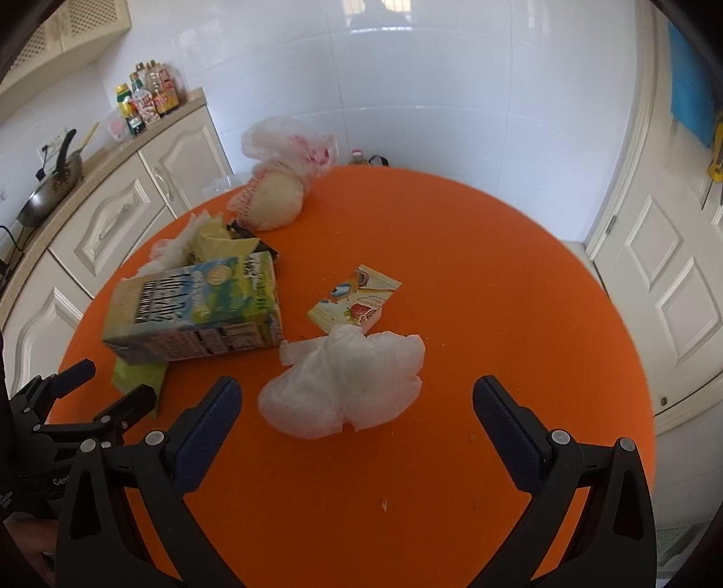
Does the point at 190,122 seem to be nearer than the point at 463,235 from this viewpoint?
No

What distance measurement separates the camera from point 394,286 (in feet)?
0.524

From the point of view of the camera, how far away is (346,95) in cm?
77.3

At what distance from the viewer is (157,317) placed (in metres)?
0.130

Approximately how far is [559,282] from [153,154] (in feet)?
3.303

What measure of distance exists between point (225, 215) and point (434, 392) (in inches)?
10.37

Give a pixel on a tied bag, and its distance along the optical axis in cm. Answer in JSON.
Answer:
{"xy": [276, 199], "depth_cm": 22.3}

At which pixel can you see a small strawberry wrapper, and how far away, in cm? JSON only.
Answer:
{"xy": [357, 299], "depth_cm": 15.7}

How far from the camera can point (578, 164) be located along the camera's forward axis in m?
0.769

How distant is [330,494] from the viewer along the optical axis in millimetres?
113

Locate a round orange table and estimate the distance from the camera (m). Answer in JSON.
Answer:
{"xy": [452, 235], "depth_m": 0.209}

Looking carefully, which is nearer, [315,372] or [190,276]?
[315,372]

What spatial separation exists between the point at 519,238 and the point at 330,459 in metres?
0.212

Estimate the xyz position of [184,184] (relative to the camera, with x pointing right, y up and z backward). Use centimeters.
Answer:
(-60.8, 39.9, -79.0)

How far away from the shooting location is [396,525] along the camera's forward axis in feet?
0.326

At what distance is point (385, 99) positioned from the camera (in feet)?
2.535

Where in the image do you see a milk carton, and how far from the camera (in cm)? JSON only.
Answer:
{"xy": [199, 308], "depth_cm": 13.7}

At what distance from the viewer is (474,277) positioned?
182 mm

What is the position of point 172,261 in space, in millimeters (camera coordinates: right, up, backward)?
(-163, 32, -207)

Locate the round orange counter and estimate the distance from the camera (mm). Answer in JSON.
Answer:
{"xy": [497, 272], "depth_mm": 182}

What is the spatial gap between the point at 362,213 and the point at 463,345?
0.469ft

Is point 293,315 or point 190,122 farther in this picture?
point 190,122

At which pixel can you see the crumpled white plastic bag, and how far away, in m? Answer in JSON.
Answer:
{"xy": [346, 385], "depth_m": 0.112}
